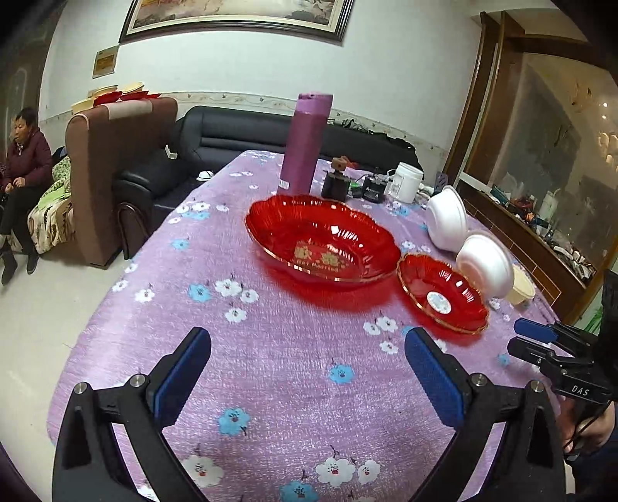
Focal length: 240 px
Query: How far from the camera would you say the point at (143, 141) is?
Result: 1.086 metres
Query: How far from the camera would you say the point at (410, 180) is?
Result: 0.620 metres
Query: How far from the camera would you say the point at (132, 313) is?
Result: 0.168 metres
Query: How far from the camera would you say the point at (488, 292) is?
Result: 0.294 metres
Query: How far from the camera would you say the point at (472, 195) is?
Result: 1.302 metres
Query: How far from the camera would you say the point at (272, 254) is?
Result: 0.229 metres
